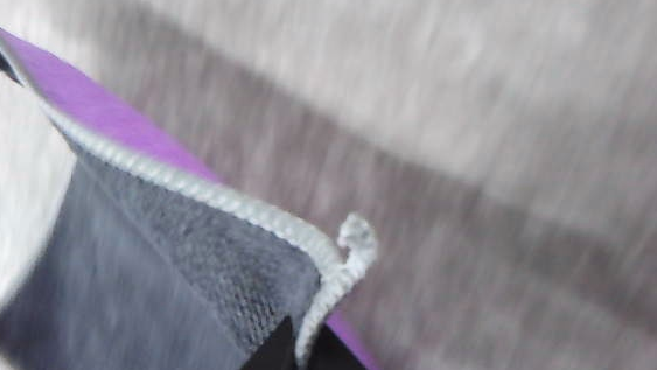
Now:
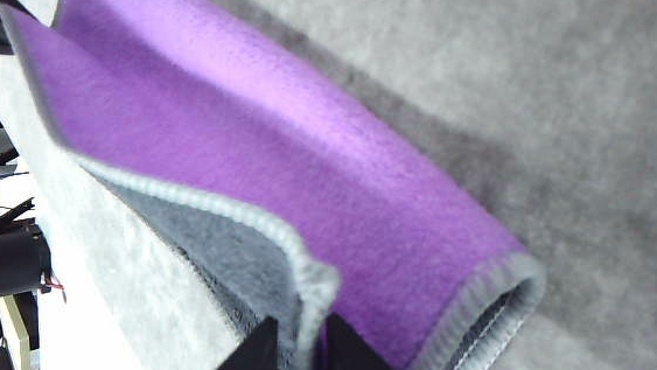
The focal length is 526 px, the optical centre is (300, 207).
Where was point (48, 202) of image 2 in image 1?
out of view
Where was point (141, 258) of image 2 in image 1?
out of view
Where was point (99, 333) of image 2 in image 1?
out of view
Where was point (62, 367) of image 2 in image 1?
out of view
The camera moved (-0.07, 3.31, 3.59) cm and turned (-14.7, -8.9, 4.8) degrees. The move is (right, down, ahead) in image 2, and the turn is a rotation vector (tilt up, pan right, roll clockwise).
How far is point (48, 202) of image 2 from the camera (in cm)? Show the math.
Same point in image 1: out of view, so can't triangulate
Estimated depth ≈ 49.8 cm
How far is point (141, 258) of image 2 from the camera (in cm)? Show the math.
Same point in image 1: out of view, so can't triangulate
Estimated depth ≈ 32.7 cm
